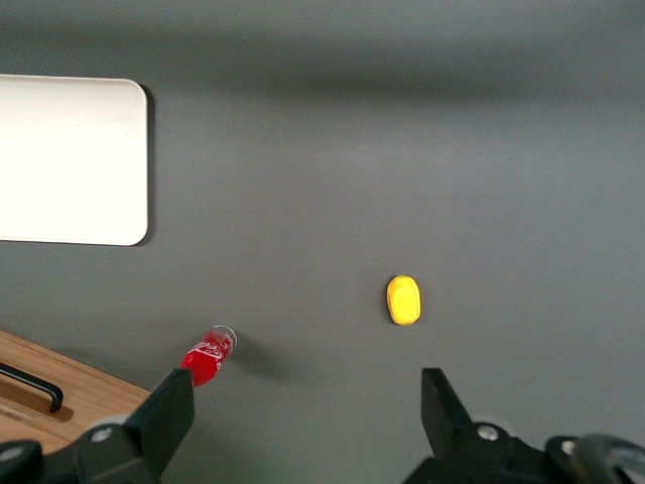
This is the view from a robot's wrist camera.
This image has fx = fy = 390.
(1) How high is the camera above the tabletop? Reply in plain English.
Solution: The lens's height over the tabletop is 63.9 cm.
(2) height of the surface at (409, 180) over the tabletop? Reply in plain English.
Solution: Measured up from the tabletop, the surface at (409, 180) is at 0.0 cm.
